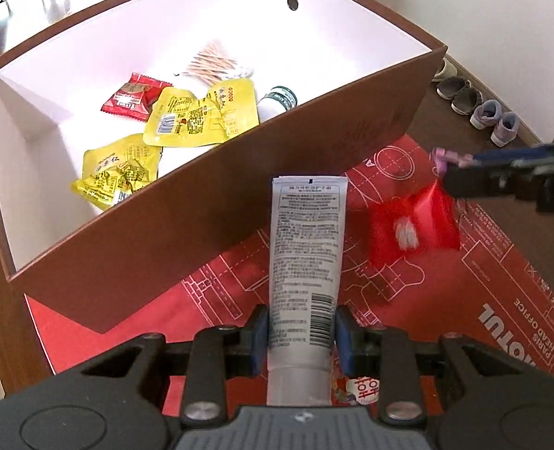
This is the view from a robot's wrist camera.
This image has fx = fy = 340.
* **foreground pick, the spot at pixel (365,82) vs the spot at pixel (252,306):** spot at pixel (365,82)
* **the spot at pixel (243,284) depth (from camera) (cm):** 25.4
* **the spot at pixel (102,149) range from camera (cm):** 30.1
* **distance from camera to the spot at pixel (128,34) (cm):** 29.6
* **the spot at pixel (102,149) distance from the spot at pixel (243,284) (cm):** 19.4
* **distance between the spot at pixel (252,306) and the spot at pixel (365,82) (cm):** 17.3
